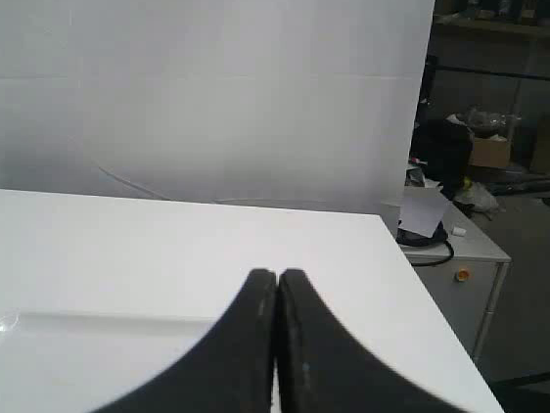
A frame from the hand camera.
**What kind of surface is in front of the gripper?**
A plain white tabletop

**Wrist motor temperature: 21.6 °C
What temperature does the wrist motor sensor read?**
The wrist motor temperature reads 21.6 °C.

**distance the spot at pixel (45,370) and pixel (525,98)
Give it in cm. No need to be exact.**
393

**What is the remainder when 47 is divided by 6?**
5

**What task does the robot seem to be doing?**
No clear task can be seen, as the gripper isn't holding anything in view.

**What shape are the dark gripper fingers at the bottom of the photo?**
They are long and taper to narrow tips.

